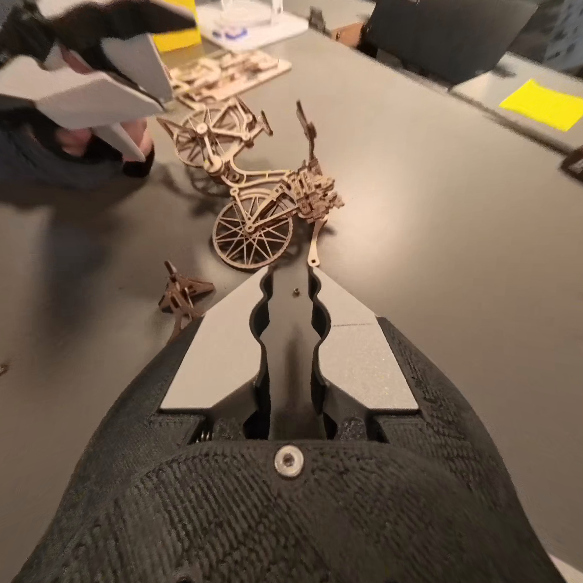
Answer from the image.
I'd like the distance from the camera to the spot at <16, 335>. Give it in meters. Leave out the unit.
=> 0.169
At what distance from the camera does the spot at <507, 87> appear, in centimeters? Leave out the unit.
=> 32.4
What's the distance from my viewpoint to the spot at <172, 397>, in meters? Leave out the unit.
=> 0.067
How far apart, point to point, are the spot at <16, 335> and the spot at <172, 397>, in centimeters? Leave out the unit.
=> 18.7
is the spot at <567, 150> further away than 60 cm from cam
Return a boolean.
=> false
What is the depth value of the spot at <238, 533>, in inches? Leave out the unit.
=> 1.6
